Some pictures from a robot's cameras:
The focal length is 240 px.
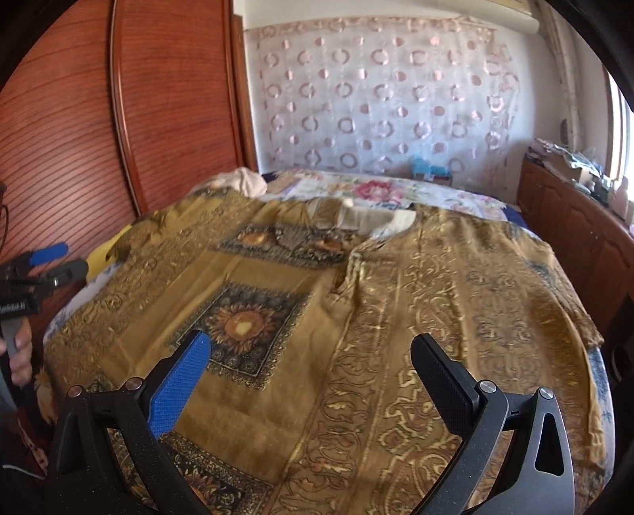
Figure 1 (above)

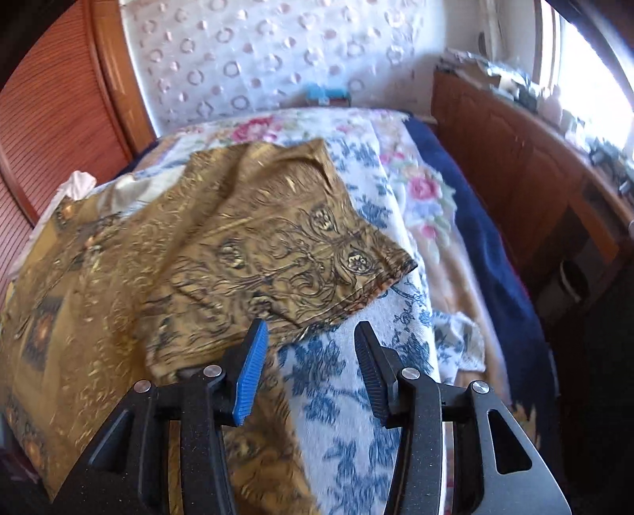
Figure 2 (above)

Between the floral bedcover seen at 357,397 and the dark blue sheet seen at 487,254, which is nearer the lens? The floral bedcover
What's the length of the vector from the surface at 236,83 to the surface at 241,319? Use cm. 206.5 centimeters
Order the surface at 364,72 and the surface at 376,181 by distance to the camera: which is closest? The surface at 376,181
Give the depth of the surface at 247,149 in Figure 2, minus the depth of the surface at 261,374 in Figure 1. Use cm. 12.1 centimeters
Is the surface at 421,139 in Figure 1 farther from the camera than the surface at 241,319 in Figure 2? Yes
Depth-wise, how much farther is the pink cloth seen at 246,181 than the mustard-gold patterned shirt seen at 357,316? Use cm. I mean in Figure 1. 25.1 centimeters
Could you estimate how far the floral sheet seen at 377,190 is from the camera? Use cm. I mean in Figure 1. 117.5 centimeters
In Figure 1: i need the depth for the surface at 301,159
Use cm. 211.8 centimeters
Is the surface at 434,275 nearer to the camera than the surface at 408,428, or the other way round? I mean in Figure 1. The surface at 408,428
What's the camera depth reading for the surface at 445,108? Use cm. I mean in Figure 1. 142.2 centimeters
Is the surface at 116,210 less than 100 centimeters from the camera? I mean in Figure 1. Yes
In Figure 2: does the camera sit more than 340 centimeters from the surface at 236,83 No
